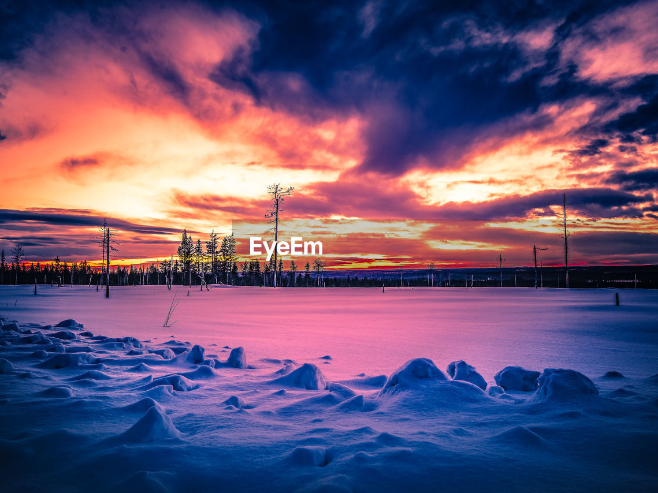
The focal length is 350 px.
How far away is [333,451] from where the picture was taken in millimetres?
2388

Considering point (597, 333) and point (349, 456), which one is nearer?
point (349, 456)

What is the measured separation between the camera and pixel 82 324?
35.3ft

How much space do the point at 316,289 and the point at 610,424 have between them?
4793 centimetres

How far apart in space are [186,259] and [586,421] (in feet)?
280

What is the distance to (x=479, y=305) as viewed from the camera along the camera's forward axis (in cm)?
2239

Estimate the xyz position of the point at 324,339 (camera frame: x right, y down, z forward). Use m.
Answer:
(-0.10, 2.37, 8.86)

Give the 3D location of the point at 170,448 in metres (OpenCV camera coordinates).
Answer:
(-1.05, 1.35, 2.37)

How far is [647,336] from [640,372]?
533 cm

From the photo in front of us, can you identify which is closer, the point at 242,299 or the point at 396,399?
the point at 396,399

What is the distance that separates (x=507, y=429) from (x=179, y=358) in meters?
4.67

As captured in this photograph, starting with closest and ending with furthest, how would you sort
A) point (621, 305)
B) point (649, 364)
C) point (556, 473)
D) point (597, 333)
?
point (556, 473) → point (649, 364) → point (597, 333) → point (621, 305)

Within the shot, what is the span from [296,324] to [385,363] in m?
6.29

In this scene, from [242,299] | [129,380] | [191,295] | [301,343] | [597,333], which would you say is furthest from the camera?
[191,295]

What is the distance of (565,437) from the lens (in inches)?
98.8

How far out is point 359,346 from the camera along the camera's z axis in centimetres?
792

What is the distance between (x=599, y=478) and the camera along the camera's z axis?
2.00m

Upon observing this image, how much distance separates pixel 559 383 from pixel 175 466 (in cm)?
334

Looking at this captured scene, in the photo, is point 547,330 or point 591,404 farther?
point 547,330

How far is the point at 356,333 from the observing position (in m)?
9.86

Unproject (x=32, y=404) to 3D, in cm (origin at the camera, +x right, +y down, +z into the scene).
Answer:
(-269, 144, 328)

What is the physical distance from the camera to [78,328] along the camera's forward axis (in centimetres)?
923

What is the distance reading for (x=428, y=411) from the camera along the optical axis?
3192 mm
